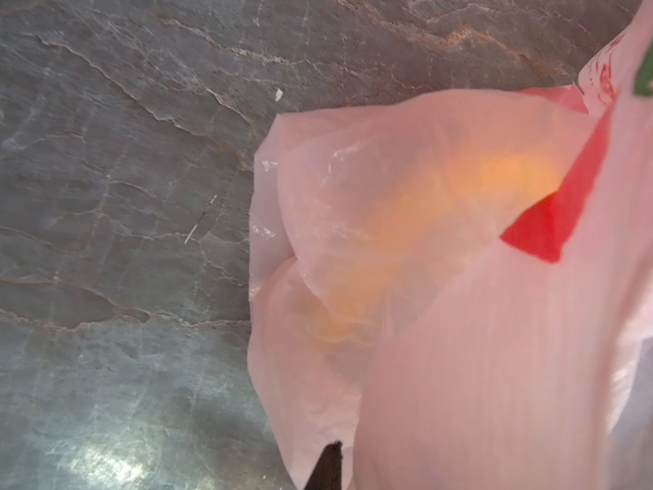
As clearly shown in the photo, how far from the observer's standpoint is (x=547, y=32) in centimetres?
21.6

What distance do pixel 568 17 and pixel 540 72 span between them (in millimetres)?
49

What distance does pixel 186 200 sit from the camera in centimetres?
17.2

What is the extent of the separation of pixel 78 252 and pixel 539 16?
289 mm

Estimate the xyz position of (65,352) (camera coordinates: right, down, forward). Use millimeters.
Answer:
(-106, 42, 158)

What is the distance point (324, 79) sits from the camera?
18.8 centimetres

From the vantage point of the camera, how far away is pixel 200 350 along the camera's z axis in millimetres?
165

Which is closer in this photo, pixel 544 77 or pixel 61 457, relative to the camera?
pixel 61 457

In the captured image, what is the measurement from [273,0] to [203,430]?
7.81 inches

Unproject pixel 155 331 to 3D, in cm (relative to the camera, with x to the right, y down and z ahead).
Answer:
(-7.3, 3.6, 16.4)

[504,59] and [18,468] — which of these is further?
[504,59]

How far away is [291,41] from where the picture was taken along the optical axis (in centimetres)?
18.8

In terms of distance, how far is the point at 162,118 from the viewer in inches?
6.87

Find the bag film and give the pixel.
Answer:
(475,384)

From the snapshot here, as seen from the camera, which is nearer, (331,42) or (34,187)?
(34,187)

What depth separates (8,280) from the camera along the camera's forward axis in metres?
0.159

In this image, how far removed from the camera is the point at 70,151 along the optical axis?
0.549 feet

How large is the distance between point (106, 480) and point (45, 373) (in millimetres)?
48
